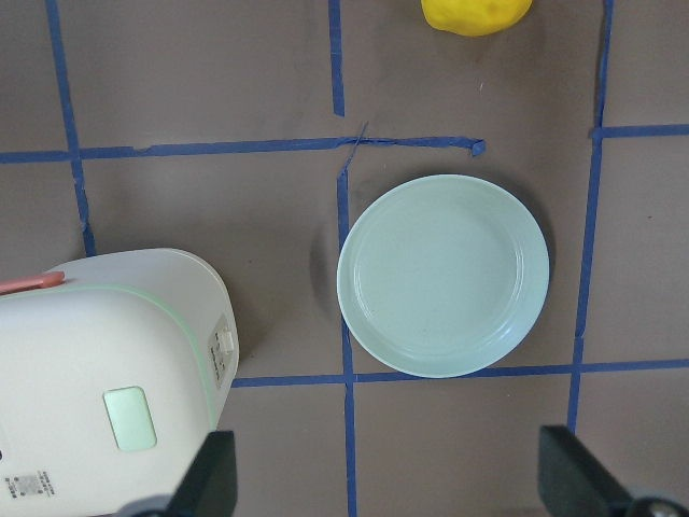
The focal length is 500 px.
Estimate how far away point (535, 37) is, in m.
0.439
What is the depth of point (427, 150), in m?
0.464
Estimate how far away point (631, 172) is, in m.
0.472
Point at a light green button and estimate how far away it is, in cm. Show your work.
Position in the image: (125, 403)
Opposite edges: (111, 424), (150, 413)
Apparent span = √((150 - 111)² + (424 - 413)²) = 41 px
True span ≈ 2.7 cm
Distance = focal length · true span / apparent span = 500 · 2.7 / 41 = 32.9 cm
